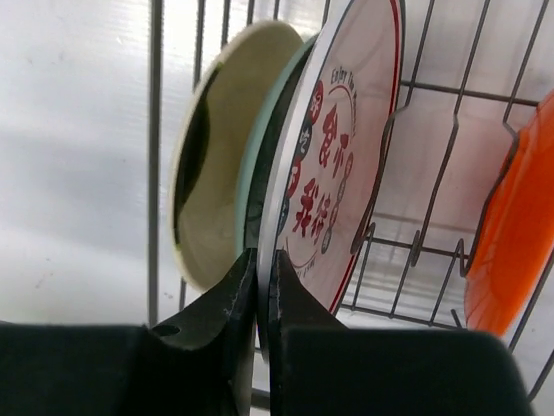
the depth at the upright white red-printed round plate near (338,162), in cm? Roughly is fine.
18 centimeters
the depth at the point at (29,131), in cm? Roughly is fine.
32 centimeters
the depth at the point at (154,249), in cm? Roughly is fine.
34 centimeters
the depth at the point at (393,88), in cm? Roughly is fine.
22 centimeters
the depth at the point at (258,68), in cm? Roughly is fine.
19 centimeters
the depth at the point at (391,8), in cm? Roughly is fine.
17 centimeters
